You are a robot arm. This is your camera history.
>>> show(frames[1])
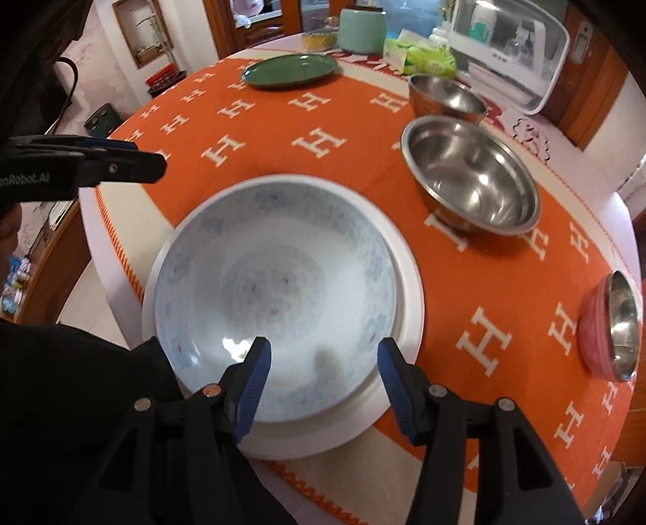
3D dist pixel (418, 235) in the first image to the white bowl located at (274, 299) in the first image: 5.1 in
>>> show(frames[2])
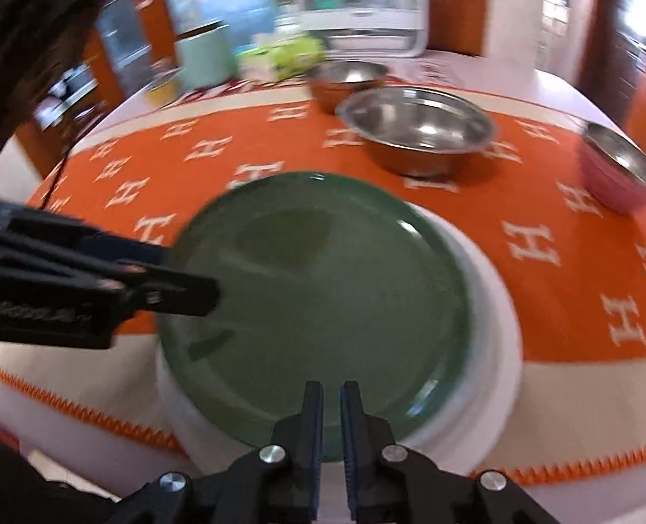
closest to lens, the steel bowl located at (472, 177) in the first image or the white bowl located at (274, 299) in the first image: The white bowl
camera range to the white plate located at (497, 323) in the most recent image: 6.6 in
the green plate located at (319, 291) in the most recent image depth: 6.6 in
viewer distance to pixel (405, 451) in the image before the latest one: 5.5 in
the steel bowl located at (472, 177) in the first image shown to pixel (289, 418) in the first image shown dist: 11.0 in
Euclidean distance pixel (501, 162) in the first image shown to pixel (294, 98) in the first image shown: 11.4 in
